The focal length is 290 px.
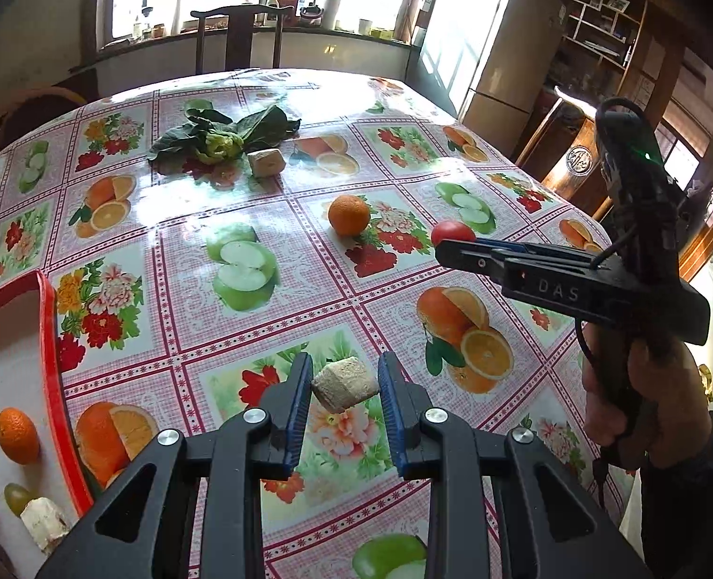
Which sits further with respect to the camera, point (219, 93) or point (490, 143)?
point (490, 143)

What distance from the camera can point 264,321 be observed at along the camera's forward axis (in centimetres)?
17.7

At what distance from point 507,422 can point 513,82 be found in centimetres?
164.2

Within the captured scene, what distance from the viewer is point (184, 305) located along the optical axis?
16.8 cm

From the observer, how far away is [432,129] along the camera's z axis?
15.67 inches

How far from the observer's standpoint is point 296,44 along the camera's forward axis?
1062mm

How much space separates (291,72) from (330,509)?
1.861ft

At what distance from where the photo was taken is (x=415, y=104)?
1.446 ft

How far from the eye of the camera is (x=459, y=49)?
3.416ft

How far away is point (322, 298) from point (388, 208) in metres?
0.13

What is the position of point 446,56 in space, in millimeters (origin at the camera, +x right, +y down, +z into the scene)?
(502, -1248, 1142)

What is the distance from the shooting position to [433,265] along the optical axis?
243 mm

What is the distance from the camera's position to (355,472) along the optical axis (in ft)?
0.44

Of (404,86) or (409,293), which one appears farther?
(404,86)

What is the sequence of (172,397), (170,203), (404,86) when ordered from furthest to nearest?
(404,86), (170,203), (172,397)

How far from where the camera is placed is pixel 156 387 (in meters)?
0.13

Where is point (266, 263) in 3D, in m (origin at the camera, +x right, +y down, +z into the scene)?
(-0.065, -0.019, 0.204)

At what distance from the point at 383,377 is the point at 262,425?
0.05 metres

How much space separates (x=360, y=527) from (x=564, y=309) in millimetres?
146

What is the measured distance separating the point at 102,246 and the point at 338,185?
0.23 meters

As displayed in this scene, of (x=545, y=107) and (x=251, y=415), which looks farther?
(x=545, y=107)

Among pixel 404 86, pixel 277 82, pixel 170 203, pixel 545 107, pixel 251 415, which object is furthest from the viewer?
pixel 545 107

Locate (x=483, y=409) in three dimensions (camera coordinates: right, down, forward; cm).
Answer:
(8.6, 8.1, 17.1)
